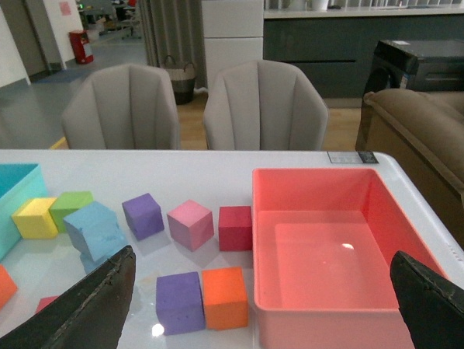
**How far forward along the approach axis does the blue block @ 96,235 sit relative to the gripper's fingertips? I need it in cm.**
29.9cm

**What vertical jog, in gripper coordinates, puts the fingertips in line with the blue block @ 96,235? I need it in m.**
down 0.228m

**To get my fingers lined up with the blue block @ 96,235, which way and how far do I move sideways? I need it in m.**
left 0.227m

